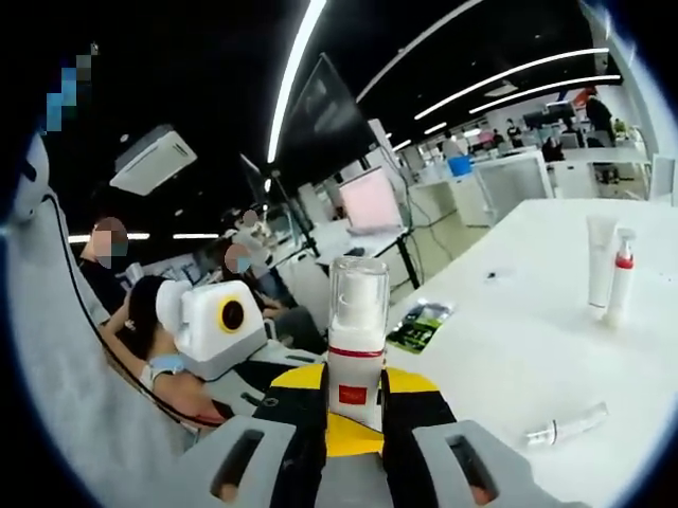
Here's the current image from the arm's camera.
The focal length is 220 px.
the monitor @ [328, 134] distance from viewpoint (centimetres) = 68.4
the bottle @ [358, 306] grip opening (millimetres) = 27
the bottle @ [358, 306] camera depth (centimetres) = 9.7
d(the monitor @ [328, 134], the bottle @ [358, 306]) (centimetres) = 76.2
